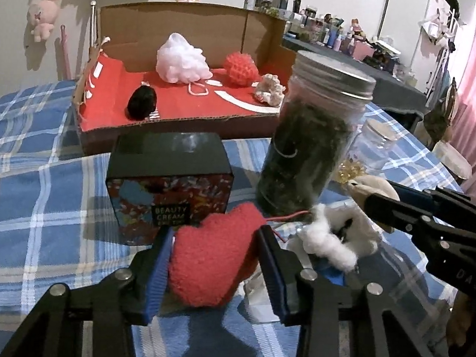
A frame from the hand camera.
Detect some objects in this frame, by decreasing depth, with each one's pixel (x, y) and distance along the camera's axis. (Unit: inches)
glass jar: [317, 27]; 40.8 in
red pom-pom ball: [241, 70]; 14.4 in
red cardboard box: [136, 32]; 13.4 in
glass jar: [370, 150]; 7.3 in
white fluffy scrunchie: [363, 237]; 5.5 in
glass jar: [326, 98]; 4.7 in

